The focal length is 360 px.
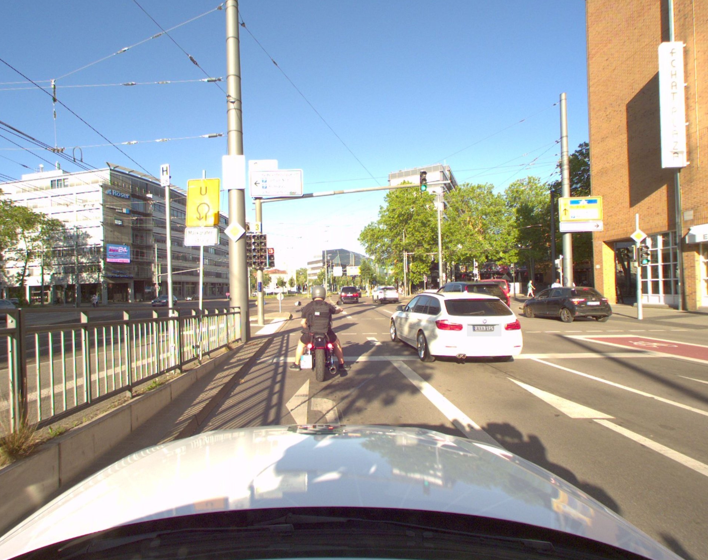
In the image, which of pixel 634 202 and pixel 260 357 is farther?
pixel 634 202

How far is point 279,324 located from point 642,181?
20.7 m

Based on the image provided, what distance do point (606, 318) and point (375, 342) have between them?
37.7 ft

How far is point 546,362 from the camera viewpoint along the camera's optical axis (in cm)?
759

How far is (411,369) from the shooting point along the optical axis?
271 inches

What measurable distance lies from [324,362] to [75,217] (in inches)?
3036

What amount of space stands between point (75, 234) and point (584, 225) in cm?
7628

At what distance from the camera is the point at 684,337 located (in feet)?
37.6

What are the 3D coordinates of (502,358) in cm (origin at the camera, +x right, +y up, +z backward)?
(290, -156, -757)

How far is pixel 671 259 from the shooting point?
1989 cm

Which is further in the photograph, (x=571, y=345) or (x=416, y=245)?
(x=416, y=245)

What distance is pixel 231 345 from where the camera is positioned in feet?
25.8

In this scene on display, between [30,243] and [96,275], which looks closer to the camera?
[30,243]

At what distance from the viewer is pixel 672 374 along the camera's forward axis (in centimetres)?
676

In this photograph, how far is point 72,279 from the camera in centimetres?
6138

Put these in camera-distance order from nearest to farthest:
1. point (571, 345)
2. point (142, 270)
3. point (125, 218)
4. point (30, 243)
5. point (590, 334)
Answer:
1. point (571, 345)
2. point (590, 334)
3. point (30, 243)
4. point (125, 218)
5. point (142, 270)

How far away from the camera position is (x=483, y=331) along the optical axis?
668cm

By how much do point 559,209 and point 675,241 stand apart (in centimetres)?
538

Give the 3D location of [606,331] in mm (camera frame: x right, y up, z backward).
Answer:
(8248, -1688, -13014)

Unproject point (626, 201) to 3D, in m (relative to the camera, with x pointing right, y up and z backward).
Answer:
(15.07, 4.33, -22.32)

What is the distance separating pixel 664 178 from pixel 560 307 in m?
9.59

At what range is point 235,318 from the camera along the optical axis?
8700 mm

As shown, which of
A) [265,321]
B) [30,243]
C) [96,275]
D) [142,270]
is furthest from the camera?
[142,270]
